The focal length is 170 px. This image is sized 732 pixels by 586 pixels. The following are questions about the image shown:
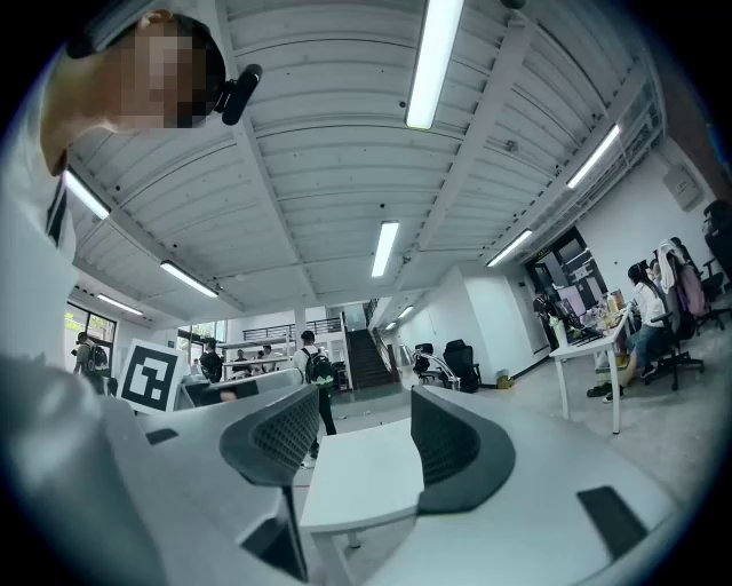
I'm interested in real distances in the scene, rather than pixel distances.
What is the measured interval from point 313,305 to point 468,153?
3746 mm

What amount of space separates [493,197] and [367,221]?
196.0cm

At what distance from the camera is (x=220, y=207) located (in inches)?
59.21

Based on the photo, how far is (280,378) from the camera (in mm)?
176

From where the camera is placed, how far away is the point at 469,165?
1.380 metres

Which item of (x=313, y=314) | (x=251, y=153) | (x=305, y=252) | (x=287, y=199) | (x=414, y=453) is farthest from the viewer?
(x=313, y=314)

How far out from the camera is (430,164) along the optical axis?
5.109 ft

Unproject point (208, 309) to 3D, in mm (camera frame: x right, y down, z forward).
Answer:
(-3628, 290, 3275)

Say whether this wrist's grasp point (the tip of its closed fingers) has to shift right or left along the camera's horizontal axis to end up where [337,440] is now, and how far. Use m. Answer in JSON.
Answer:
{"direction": "left", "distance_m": 0.117}

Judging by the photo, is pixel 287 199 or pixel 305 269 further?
pixel 305 269

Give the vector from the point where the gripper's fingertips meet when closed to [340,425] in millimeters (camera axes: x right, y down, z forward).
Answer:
(-421, 2358, 2710)

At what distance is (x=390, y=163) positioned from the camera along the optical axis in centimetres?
152.0

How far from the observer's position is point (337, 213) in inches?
80.06

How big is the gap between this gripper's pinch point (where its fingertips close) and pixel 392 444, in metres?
0.781

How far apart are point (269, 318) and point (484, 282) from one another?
5234 mm

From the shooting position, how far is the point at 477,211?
2.282m

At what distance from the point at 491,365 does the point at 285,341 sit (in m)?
4.163

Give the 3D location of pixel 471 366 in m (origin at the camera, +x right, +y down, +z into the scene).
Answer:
(1.784, 1.142, 2.457)

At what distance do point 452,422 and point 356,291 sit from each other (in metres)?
4.023

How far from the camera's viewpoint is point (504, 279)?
140.96 inches

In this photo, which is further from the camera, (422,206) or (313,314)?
(313,314)

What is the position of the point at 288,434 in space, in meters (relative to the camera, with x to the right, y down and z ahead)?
(-0.039, 0.073, 0.073)

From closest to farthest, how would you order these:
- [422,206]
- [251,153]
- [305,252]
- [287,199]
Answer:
[251,153]
[287,199]
[422,206]
[305,252]

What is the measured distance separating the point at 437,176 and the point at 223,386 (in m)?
2.408

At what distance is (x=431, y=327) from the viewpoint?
484.4 centimetres

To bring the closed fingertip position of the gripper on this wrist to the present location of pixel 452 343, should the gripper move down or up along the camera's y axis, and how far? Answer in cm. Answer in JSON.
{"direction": "down", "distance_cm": 80.1}

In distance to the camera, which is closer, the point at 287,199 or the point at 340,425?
the point at 287,199
